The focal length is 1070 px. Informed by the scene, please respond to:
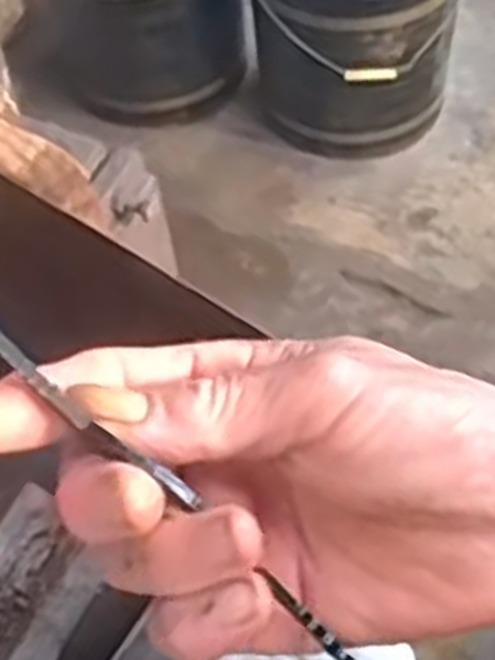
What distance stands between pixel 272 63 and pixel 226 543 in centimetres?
161.6

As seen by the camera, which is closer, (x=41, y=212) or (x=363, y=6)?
(x=41, y=212)

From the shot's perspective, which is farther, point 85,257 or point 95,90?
point 95,90

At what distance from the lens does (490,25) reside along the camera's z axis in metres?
2.17

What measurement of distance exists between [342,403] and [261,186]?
5.112 ft

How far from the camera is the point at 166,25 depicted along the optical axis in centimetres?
180.3

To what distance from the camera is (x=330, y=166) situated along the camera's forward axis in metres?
1.85

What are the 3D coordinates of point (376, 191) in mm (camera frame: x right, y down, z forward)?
(217, -230, 1815)

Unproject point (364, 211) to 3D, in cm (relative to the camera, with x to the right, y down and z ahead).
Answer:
(19.4, -19.6, 178.8)

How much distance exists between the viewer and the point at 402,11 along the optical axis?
1642 mm

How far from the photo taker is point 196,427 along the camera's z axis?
267mm

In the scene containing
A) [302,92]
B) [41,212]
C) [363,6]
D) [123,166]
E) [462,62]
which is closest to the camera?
[41,212]

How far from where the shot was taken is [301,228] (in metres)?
1.75

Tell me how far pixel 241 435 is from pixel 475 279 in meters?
1.45

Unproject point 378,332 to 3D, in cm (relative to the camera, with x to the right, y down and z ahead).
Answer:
(19.7, 0.5, 161.8)

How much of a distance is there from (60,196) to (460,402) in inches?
17.44

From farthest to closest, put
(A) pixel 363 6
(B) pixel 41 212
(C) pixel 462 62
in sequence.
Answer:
1. (C) pixel 462 62
2. (A) pixel 363 6
3. (B) pixel 41 212

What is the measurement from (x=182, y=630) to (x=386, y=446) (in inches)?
2.61

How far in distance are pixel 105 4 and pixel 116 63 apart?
0.451ft

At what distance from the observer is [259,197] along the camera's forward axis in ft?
5.82

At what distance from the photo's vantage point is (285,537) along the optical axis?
11.37 inches

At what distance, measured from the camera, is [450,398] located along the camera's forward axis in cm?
26.5

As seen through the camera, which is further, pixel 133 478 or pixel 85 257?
pixel 85 257
